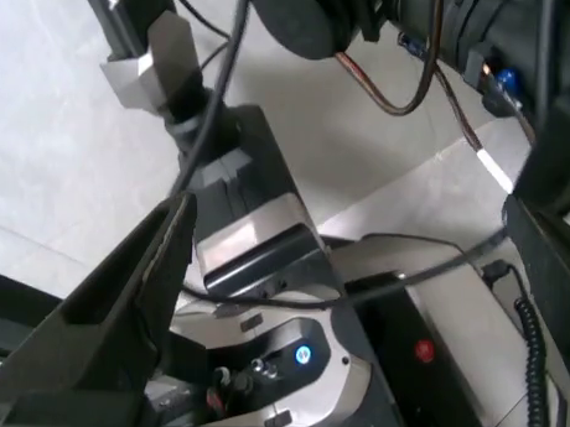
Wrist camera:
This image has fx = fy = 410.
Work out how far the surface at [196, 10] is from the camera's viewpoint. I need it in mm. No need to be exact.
612 millimeters
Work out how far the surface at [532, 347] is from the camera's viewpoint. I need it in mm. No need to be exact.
607 millimeters
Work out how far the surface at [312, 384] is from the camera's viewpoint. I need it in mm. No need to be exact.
471 millimeters
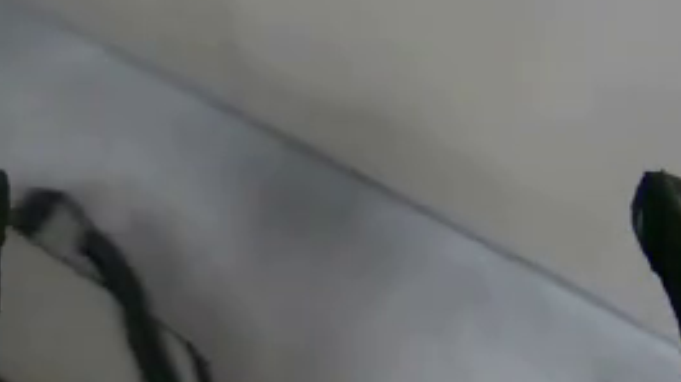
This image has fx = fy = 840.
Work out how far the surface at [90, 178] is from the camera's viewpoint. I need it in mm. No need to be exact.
860 millimeters
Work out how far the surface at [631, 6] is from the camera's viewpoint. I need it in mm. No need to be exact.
415 millimeters
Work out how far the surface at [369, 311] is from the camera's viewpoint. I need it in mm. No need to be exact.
802 millimeters
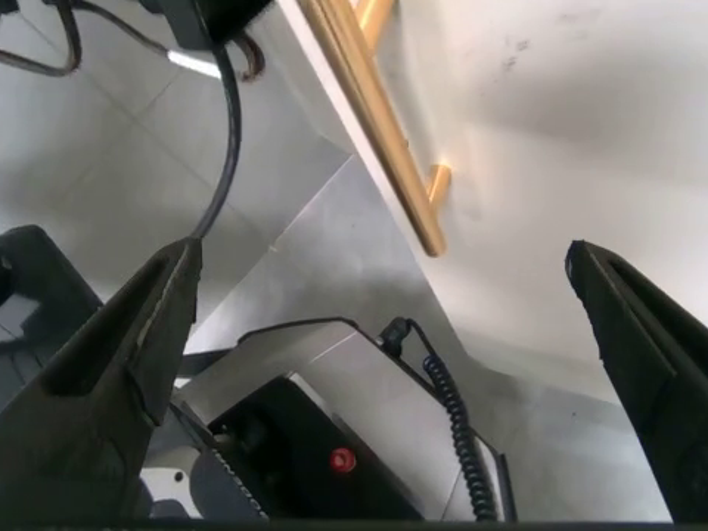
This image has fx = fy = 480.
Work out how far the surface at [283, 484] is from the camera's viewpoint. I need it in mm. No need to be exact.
653 millimeters
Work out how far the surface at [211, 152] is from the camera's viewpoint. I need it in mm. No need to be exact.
773 millimeters
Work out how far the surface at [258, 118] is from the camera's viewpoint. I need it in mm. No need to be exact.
796 millimeters
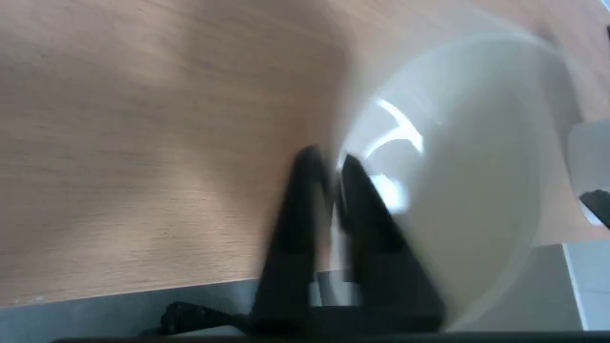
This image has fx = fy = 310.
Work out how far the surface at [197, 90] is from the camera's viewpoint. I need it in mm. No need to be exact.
146 millimeters
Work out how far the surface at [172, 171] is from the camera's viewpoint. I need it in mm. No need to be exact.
132 millimeters
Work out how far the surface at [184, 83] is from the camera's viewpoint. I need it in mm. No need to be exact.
143 millimeters
